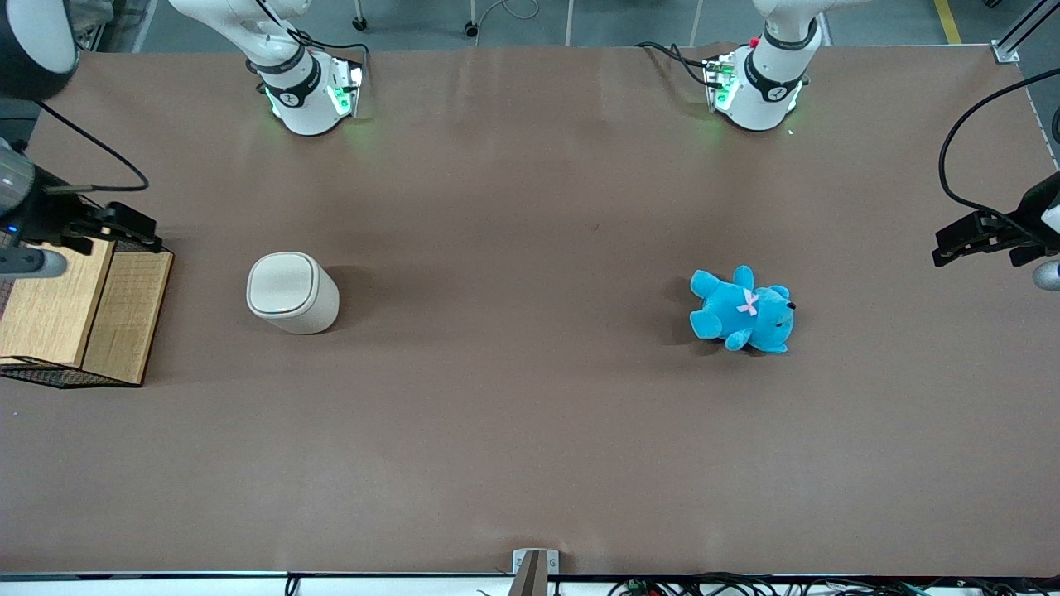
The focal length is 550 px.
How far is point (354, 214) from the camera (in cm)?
122.2
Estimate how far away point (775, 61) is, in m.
1.11
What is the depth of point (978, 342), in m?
1.08
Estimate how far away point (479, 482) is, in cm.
101.5
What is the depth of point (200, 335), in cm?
112.6
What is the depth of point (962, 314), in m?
1.11
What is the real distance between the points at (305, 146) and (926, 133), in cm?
144.7
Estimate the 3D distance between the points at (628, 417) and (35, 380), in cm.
118.0
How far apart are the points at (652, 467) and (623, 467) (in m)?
0.05
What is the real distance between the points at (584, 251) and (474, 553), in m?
0.63
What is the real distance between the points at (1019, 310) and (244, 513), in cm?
156.6
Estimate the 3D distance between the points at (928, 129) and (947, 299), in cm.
42.8
